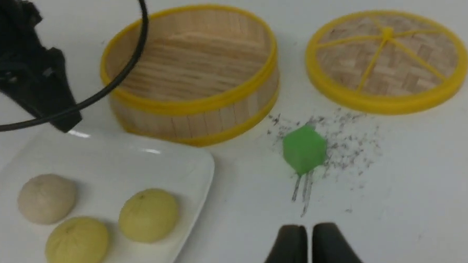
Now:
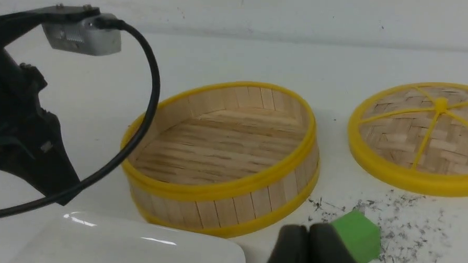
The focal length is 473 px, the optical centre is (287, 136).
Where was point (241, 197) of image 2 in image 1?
[210, 113]
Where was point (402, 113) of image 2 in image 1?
[353, 40]
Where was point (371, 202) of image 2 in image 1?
[321, 119]
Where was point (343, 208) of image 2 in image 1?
[298, 123]
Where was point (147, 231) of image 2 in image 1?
[130, 141]
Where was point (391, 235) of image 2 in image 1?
[335, 145]
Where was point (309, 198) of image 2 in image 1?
[269, 114]
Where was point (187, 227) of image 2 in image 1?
[163, 137]
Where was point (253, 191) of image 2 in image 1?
[220, 108]
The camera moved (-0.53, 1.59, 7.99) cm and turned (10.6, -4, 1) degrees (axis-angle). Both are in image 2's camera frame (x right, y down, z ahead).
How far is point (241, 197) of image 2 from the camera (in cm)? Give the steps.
In image 1: (210, 113)
Lens distortion: small
Corrected for the turn = (210, 113) rotated by (-10.6, 4, -1) degrees = (244, 202)
Parallax in y = 202 - 197 = 5 px, too small to triangulate
Depth by eye ≈ 46.0 cm
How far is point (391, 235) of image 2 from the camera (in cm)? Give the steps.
In image 1: (335, 145)
Lens distortion: small
Corrected for the turn = (335, 145) rotated by (-10.6, 4, -1) degrees = (371, 233)
Parallax in x = 371 - 391 = -20 px
Pixels from centre = 371 - 287 = 84 px
Depth = (focal length · move right - pixels from centre · move ahead) / parallax = (473 · (-0.53) - 84 · 7.99) / (-20) = (-250.69 - 671.16) / (-20) = -921.85 / (-20) = 46.1 cm
